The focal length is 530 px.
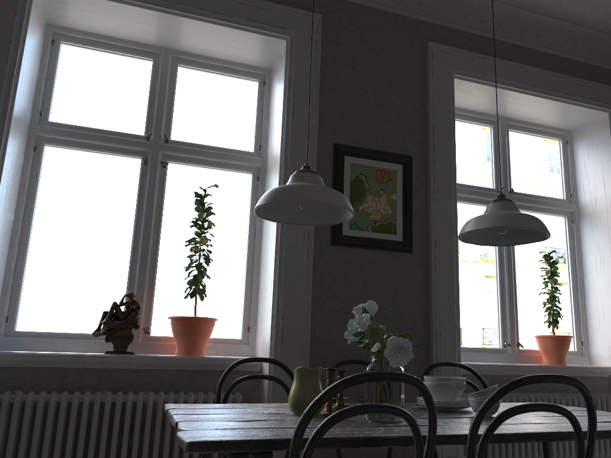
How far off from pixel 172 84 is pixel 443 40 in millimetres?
1812

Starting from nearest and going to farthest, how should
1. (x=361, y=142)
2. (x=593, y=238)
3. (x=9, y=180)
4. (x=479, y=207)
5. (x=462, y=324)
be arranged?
(x=9, y=180), (x=361, y=142), (x=593, y=238), (x=462, y=324), (x=479, y=207)

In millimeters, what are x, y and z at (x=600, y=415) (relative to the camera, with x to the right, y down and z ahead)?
(1137, 782, 2208)

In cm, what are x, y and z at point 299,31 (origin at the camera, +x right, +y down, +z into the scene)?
(-17, -119, 319)

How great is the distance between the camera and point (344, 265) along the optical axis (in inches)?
119

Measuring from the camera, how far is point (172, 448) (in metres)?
2.72

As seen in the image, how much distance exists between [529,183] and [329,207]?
24.2 ft

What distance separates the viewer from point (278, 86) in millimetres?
3237

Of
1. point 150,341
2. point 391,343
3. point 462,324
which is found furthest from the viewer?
point 462,324

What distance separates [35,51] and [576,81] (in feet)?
11.7

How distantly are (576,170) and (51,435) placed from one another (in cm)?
399

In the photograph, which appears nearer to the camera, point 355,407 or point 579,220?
point 355,407

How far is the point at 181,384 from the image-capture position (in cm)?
279

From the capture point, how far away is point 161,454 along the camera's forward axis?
2695mm

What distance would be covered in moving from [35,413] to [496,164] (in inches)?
132

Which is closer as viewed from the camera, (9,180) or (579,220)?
(9,180)

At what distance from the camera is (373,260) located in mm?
3079

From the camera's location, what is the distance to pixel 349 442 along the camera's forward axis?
146 centimetres

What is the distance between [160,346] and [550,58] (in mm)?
3341

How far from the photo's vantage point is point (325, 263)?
2.97 m

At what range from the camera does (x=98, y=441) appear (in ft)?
8.57

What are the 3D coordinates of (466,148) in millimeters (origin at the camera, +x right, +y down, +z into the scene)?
(2194, -1286, 8405)

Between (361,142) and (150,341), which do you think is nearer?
(150,341)
